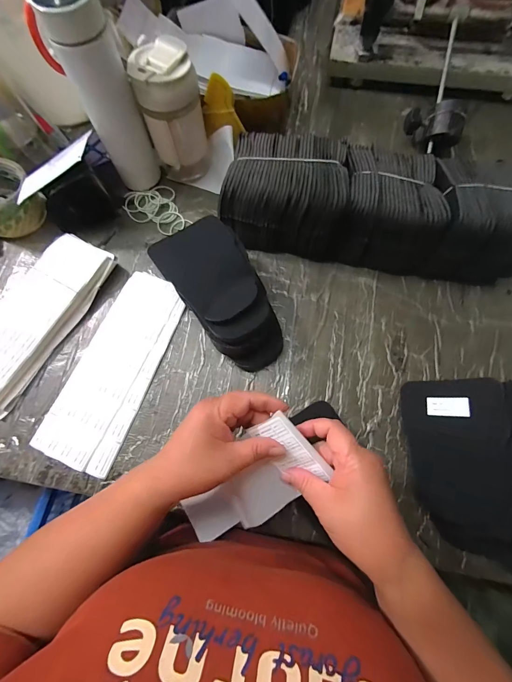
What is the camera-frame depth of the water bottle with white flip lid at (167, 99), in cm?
44.4
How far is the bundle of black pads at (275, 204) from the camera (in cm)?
43.5
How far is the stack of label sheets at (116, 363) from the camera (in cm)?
41.9
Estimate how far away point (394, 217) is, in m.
0.375
